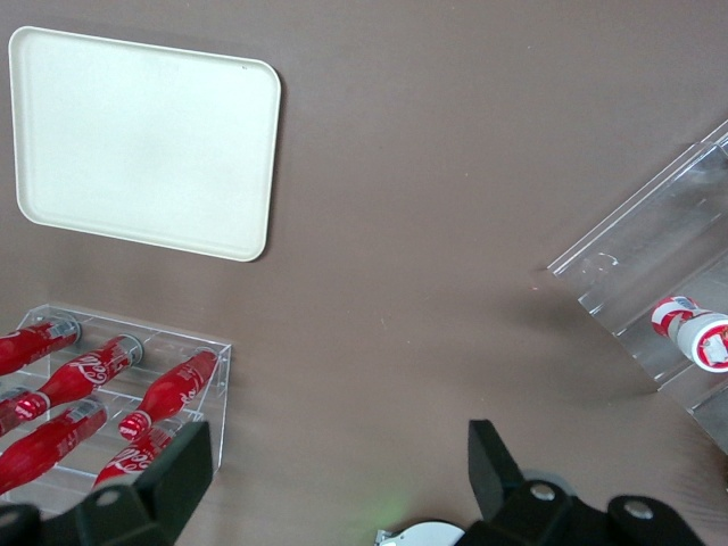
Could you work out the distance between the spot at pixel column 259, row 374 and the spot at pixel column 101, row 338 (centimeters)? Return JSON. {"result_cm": 24.0}
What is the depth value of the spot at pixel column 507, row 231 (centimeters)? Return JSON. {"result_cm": 58.7}
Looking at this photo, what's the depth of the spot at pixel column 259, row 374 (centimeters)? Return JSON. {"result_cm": 66.6}
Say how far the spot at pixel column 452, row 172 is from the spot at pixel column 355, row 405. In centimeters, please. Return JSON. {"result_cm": 35.7}
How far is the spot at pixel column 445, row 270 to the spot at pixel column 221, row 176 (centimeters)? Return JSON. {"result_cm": 32.3}
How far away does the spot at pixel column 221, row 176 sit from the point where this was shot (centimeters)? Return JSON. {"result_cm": 59.9}
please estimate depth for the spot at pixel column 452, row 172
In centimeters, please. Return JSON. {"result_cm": 57.4}
